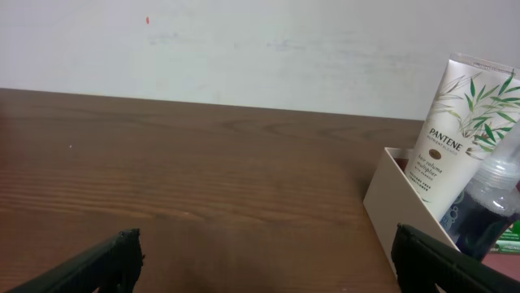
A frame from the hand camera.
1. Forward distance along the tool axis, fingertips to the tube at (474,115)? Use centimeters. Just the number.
13.6
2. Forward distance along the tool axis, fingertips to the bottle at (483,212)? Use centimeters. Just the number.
12.1
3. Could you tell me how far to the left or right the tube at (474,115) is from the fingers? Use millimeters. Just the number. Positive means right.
176
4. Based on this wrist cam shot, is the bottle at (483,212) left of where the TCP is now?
No
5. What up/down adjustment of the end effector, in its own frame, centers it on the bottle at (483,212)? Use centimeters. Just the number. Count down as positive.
8.8
